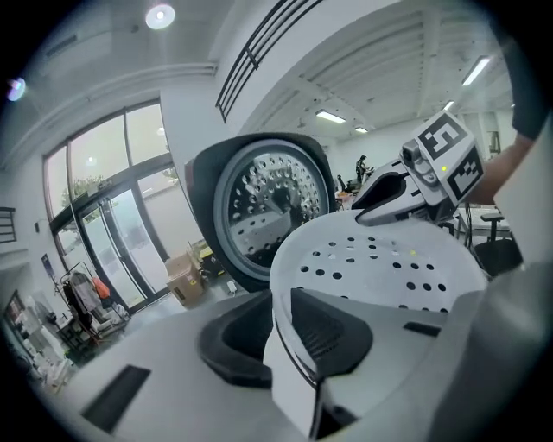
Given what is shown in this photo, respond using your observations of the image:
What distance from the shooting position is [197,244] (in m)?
2.575

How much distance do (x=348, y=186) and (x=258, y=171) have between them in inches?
245.91

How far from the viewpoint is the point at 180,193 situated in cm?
234.6

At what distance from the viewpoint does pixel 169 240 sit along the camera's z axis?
224.6 cm

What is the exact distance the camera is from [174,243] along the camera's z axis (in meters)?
2.309

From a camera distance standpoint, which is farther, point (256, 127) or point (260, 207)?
point (256, 127)

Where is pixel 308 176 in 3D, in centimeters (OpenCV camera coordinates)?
(5.4, -8.9, 23.3)

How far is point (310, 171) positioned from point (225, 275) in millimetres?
2507

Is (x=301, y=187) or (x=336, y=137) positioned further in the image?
(x=336, y=137)

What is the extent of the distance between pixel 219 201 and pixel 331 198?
0.224 m

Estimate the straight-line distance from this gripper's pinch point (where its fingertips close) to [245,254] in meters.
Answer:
0.090

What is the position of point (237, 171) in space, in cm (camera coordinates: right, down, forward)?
(-5.3, -6.7, 15.4)

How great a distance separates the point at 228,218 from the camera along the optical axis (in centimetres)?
15.8

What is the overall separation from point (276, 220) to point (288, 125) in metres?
3.621

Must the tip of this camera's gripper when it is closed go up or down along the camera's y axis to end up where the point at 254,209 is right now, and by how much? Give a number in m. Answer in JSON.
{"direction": "up", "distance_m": 0.075}

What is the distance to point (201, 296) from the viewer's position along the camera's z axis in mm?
1821

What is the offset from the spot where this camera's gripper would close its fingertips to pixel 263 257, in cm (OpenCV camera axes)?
(-3.1, -0.1, 8.9)

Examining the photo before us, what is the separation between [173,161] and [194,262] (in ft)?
6.968

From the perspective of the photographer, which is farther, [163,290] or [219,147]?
[163,290]

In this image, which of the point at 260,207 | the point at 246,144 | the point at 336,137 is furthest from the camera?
the point at 336,137

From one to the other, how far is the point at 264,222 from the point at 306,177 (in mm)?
115

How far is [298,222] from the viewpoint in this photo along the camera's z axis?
0.235 m

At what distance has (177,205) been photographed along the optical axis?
2.325 m

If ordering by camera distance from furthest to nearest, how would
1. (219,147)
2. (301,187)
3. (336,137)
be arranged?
(336,137)
(301,187)
(219,147)

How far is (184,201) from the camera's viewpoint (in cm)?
240.3

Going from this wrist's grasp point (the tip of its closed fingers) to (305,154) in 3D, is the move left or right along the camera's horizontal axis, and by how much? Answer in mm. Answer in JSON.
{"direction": "right", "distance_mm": 38}

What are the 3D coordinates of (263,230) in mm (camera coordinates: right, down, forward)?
(-23, 10, 196)
